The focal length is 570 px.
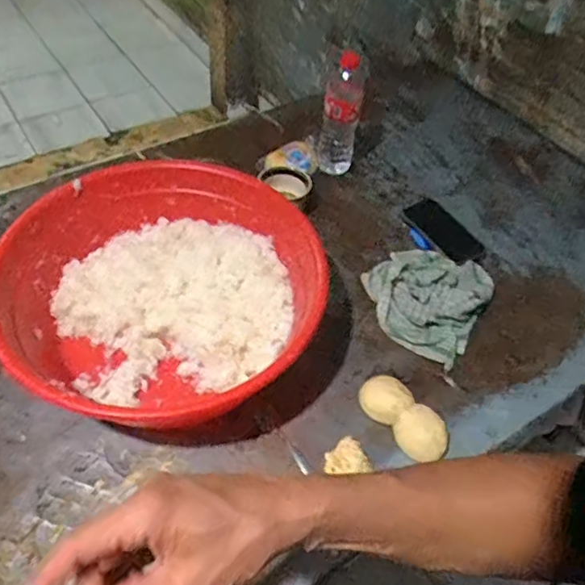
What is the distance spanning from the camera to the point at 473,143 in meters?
1.116

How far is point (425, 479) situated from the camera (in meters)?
0.389

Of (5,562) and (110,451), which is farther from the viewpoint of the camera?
(110,451)

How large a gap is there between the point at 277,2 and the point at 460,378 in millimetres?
1878

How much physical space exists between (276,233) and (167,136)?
1702 millimetres

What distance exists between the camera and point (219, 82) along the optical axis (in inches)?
109.43

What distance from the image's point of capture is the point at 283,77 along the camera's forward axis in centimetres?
249.8

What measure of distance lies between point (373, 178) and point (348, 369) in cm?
49.8

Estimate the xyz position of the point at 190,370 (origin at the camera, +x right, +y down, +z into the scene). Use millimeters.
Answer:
(-144, 110, 797)

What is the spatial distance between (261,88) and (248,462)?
2238mm

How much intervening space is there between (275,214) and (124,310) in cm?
26.1

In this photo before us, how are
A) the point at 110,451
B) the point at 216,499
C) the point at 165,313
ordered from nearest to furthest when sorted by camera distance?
the point at 216,499 → the point at 110,451 → the point at 165,313

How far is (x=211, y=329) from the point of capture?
2.635 feet

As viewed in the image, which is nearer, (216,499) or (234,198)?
(216,499)

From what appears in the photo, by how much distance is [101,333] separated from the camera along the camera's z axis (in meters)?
0.815

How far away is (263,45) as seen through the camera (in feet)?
7.881

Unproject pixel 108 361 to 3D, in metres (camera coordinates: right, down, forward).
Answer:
(-0.258, 0.097, 0.797)

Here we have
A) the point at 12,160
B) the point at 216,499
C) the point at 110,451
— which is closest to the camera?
the point at 216,499

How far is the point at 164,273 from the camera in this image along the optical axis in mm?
844

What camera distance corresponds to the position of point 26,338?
73.4 centimetres

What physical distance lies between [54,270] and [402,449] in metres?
0.553

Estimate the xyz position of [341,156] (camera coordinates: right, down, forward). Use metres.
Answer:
(0.098, -0.272, 1.136)

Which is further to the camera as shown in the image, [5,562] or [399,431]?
[399,431]
